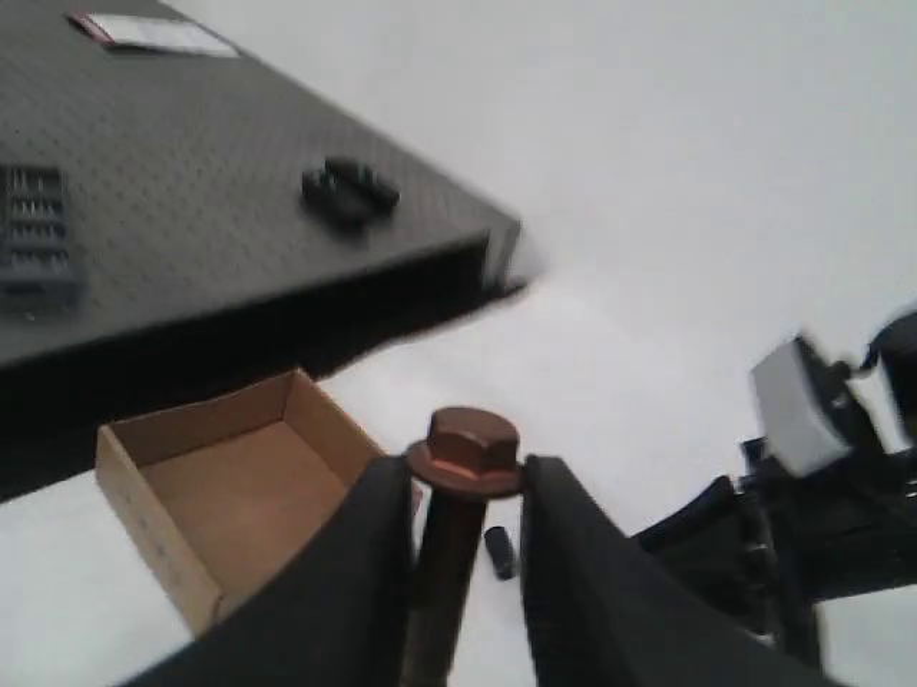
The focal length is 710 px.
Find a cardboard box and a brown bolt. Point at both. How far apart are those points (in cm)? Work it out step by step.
Cardboard box: pixel (221, 485), depth ~ 46.3 cm
Brown bolt: pixel (466, 454), depth ~ 10.8 cm
Gap in the image plane ~ 18.0 cm
Depth gap = 46.3 - 10.8 = 35.5 cm
Straight-line distance = sqrt(gap in the image plane**2 + depth gap**2) = sqrt(18.0**2 + 35.5**2) = 39.8 cm
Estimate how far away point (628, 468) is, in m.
0.56
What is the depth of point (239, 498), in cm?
45.8
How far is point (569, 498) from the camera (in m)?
0.10
